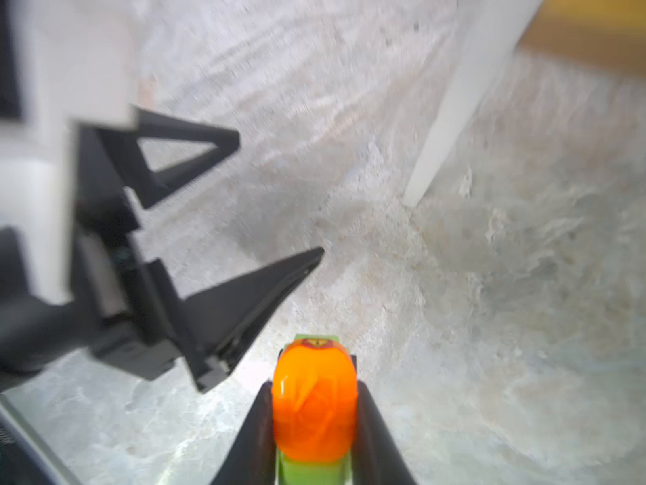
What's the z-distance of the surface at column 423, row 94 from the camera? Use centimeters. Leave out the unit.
24

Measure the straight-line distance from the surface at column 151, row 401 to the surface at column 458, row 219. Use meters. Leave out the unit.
0.30

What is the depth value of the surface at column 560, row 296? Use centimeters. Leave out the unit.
20

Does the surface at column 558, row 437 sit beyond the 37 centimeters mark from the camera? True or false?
False.

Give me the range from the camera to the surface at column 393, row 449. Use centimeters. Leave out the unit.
6

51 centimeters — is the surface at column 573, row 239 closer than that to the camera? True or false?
True.

